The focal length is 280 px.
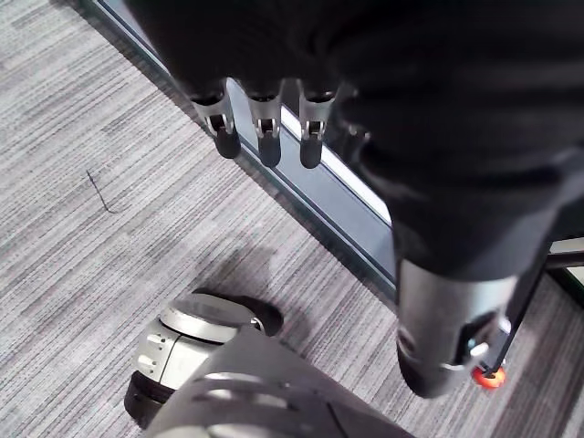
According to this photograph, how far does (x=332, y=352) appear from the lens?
1.820ft

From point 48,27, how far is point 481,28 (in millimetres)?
859

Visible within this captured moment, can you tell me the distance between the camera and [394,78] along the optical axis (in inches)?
2.12

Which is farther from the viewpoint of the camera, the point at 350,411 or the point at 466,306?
the point at 350,411

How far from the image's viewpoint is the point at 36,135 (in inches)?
20.63

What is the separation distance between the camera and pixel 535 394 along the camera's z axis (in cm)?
62.9

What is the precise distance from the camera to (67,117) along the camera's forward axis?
21.39 inches

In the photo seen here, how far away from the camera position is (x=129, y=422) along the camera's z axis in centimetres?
46.3

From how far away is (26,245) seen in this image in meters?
0.484

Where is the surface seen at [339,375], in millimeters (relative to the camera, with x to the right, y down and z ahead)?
(81, 295, 548)

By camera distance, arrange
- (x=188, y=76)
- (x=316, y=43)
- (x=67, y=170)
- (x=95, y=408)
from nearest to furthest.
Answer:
(x=316, y=43) < (x=188, y=76) < (x=95, y=408) < (x=67, y=170)

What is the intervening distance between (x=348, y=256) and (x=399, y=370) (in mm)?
256

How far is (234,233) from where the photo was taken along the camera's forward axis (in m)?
0.563

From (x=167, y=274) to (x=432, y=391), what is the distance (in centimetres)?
50.8

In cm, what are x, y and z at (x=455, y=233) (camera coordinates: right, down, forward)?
(3.7, 0.1, 6.5)

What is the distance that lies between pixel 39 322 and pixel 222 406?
51.7cm

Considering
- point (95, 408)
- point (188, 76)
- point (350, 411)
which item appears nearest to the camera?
point (188, 76)

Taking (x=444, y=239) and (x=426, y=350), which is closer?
(x=444, y=239)

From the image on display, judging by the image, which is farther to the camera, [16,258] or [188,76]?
[16,258]

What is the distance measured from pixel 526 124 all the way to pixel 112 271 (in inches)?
23.69

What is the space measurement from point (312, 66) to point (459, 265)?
0.066 metres

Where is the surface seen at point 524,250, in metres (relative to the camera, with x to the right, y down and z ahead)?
(0.055, 0.006, 0.068)

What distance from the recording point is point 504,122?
5.0 cm
